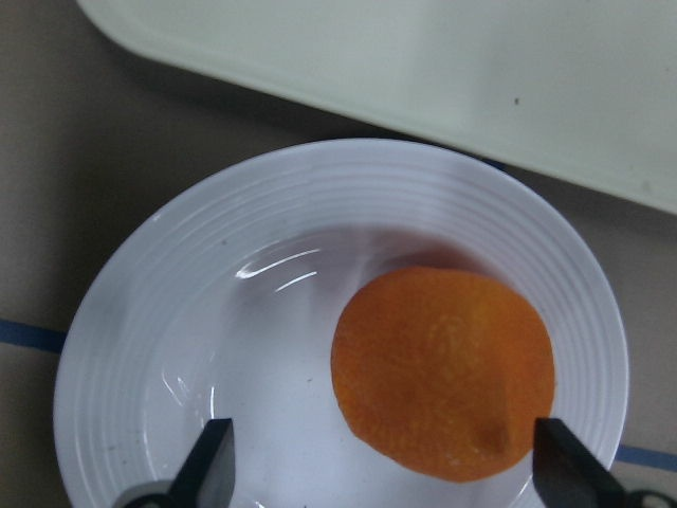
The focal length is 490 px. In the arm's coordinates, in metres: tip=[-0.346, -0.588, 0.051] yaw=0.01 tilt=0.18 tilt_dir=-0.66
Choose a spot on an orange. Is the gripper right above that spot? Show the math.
Orange: pixel (444, 370)
Going straight down, the gripper lands at: (378, 429)
Offset right in the picture ≈ 0.020 m
Offset up in the picture ≈ 0.021 m
Picture right, in the arm's axes = (cos(yaw), sin(yaw)) = (cos(0.01), sin(0.01)) = (1.000, 0.010)
Picture up, in the arm's axes = (-sin(yaw), cos(yaw)) = (-0.010, 1.000)
Move = offset right * picture right + offset up * picture up = 0.020 * (1.000, 0.010) + 0.021 * (-0.010, 1.000) = (0.020, 0.021) m
Target = tip + move = (-0.346, -0.588) + (0.020, 0.021) = (-0.326, -0.567) m
Distance to move = sqrt(0.020^2 + 0.021^2) = 0.029 m
Lined up (within 0.02 m)? 0.029 >= 0.02, so no
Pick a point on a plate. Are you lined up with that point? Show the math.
Plate: pixel (160, 319)
Going straight down, the gripper lands at: (378, 429)
Offset right in the picture ≈ -0.072 m
Offset up in the picture ≈ 0.033 m
Picture right, in the arm's axes = (cos(yaw), sin(yaw)) = (cos(0.01), sin(0.01)) = (1.000, 0.010)
Picture up, in the arm's axes = (-sin(yaw), cos(yaw)) = (-0.010, 1.000)
Move = offset right * picture right + offset up * picture up = -0.072 * (1.000, 0.010) + 0.033 * (-0.010, 1.000) = (-0.072, 0.032) m
Target = tip + move = (-0.346, -0.588) + (-0.072, 0.032) = (-0.418, -0.556) m
Distance to move = sqrt((-0.072)^2 + 0.032^2) = 0.079 m
Lined up (within 0.02 m)? 0.079 >= 0.02, so no
